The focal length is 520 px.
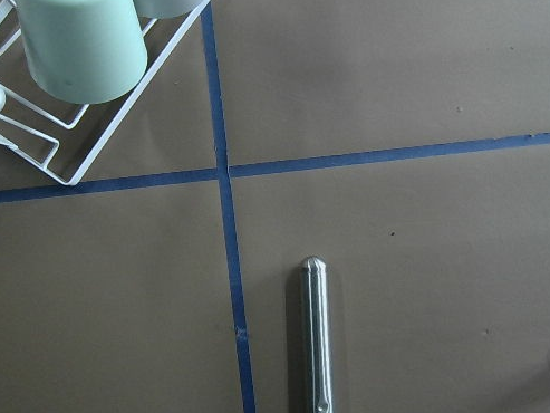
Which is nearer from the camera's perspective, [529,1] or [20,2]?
[20,2]

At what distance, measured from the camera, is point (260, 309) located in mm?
430

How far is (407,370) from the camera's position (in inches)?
16.97

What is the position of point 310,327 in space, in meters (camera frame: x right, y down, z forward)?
(0.029, 0.097, 0.418)

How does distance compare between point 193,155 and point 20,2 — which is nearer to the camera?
point 20,2

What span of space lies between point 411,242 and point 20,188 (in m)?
0.324

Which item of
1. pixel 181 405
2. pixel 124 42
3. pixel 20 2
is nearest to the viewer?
pixel 20 2

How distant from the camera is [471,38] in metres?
0.438

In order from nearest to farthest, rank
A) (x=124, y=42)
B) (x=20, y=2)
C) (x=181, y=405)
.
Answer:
(x=20, y=2)
(x=124, y=42)
(x=181, y=405)

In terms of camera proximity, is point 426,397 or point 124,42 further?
point 426,397

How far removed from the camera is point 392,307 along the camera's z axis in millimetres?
432

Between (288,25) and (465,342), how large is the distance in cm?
30.6

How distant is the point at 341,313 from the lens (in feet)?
1.415

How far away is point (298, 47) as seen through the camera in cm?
43.6

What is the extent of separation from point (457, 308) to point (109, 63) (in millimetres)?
328

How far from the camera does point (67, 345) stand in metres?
0.428

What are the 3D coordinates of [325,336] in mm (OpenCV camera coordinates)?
(40, 104, 416)

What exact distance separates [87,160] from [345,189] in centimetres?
21.1

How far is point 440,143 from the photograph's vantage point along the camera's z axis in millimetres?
436

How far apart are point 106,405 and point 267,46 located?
323mm

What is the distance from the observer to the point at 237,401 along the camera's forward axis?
42.8cm

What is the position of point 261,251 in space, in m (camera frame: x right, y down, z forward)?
(-0.011, 0.037, 0.432)

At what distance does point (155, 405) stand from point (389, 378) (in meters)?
0.194
